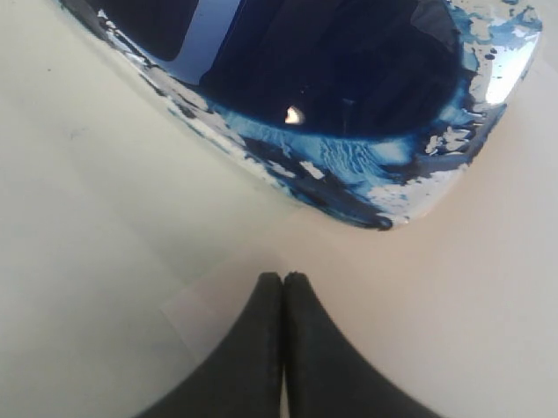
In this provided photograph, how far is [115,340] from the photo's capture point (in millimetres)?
109

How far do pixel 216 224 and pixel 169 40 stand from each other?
0.223ft

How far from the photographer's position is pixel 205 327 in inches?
4.66

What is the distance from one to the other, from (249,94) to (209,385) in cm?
11.0

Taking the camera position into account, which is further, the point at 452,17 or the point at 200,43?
the point at 452,17

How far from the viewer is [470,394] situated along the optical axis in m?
0.143

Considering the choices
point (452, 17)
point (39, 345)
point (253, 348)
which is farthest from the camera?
point (452, 17)

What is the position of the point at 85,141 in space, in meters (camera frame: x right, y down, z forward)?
(-0.057, -0.020, 0.129)

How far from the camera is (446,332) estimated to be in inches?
5.91

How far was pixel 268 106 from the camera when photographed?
15.6 centimetres

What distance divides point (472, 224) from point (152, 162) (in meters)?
0.129

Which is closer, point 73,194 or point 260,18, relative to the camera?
point 73,194

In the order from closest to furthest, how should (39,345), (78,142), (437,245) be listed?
(39,345)
(78,142)
(437,245)

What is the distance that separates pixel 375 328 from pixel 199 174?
7.4cm

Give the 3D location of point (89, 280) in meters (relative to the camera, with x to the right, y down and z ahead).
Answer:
(-0.049, 0.018, 0.112)

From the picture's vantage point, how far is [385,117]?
0.593 ft

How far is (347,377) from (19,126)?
4.35 inches

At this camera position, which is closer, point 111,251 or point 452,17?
point 111,251

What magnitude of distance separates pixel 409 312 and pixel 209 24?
0.415 feet

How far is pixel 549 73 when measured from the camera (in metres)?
0.275

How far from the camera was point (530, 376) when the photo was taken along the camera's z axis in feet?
0.509

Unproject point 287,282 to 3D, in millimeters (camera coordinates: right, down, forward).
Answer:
(2, 18, 109)

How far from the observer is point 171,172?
13.6cm
